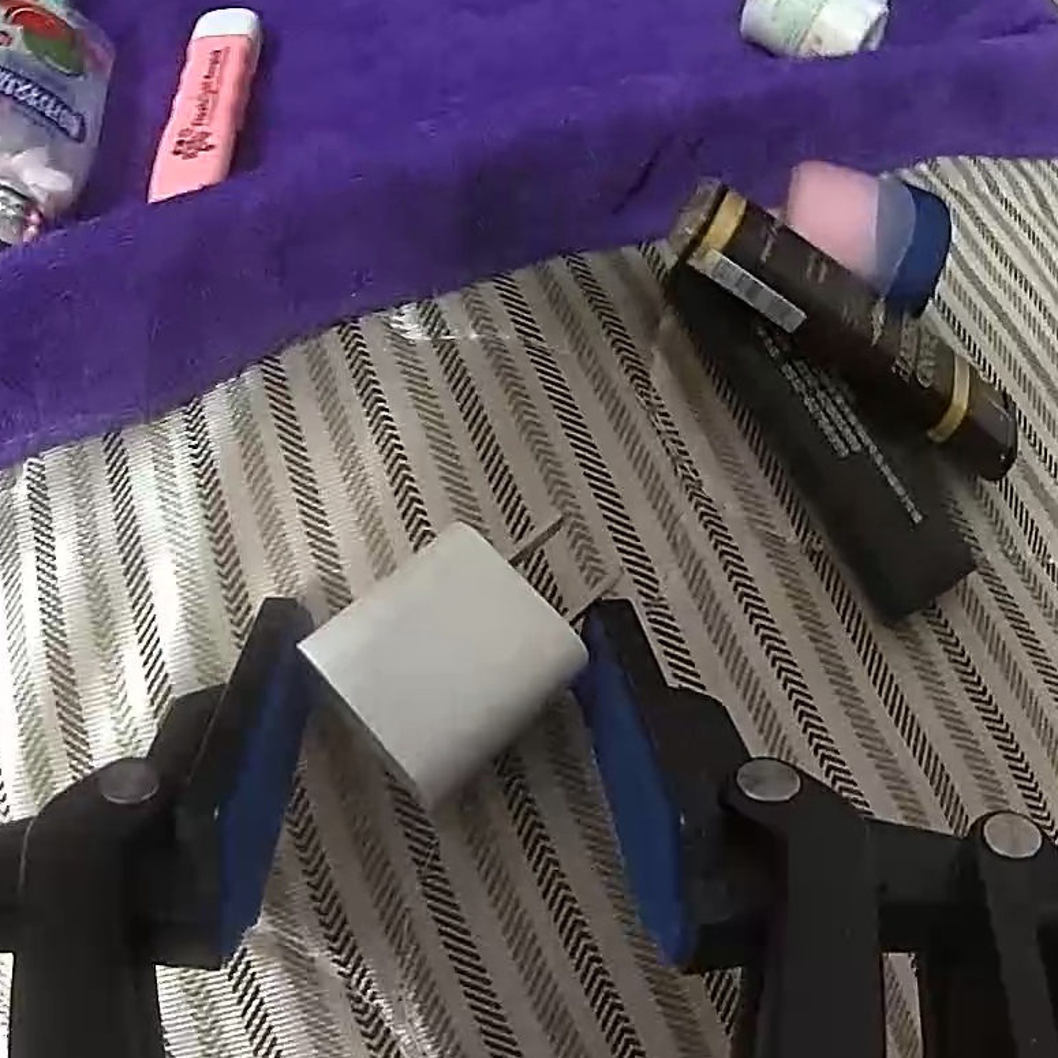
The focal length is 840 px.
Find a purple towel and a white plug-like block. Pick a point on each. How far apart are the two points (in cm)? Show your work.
Purple towel: at (501, 74), depth ≈ 19.1 cm
White plug-like block: at (448, 658), depth ≈ 10.1 cm
Gap in the image plane ≈ 11.3 cm
Depth gap = 19.1 − 10.1 = 9.0 cm
Total distance = √(gap in the image plane² + depth gap²) = √(11.3² + 9.0²) = 14.4 cm
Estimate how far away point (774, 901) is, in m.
0.06
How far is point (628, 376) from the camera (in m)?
0.15
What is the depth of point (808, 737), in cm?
11.7
